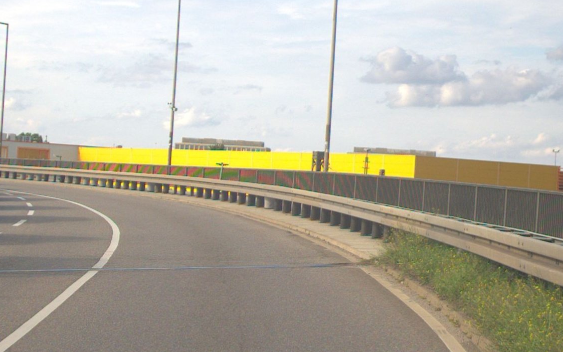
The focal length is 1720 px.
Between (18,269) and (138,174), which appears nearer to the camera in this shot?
(18,269)

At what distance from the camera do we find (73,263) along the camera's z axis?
23.5 metres

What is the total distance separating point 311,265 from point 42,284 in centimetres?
555

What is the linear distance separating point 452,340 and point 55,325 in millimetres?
3528

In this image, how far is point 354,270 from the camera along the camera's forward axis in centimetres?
2329

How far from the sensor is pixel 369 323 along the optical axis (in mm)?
15808

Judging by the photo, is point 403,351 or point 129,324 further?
point 129,324

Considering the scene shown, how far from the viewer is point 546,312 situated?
40.6ft

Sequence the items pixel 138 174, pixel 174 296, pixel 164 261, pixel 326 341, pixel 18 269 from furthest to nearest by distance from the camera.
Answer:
pixel 138 174
pixel 164 261
pixel 18 269
pixel 174 296
pixel 326 341

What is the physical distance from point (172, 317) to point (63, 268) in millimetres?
6660

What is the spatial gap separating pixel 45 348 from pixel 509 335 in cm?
366

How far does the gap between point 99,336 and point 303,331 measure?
1778 mm

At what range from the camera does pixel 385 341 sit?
1429 cm

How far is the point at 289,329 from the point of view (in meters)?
15.2

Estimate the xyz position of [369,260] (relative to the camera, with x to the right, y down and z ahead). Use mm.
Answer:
(1290, 1234, 25351)

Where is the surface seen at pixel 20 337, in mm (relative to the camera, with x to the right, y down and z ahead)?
(-2175, 1333, 14263)

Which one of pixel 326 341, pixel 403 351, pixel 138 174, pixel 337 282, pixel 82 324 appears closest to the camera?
pixel 403 351

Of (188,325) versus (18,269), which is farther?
(18,269)

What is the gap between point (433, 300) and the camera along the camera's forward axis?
18316mm

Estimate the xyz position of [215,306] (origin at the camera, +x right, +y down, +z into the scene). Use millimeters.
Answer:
(-667, 1315, 17418)

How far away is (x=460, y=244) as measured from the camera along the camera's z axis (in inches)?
877

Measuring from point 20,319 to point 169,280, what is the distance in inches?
205

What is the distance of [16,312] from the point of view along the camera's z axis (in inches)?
646
